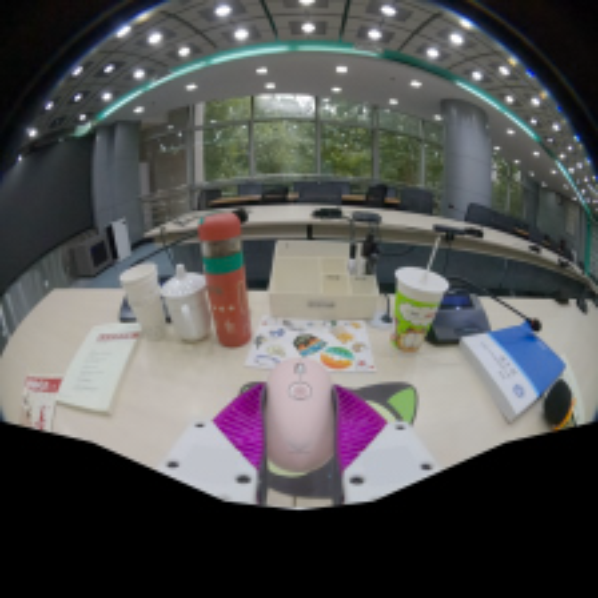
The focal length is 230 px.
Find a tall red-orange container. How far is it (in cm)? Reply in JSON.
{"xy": [220, 233], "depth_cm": 30.6}
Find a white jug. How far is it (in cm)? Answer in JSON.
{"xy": [185, 294], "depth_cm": 34.7}
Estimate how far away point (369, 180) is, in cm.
455.2
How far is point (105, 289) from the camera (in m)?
0.608
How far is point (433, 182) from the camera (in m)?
4.395
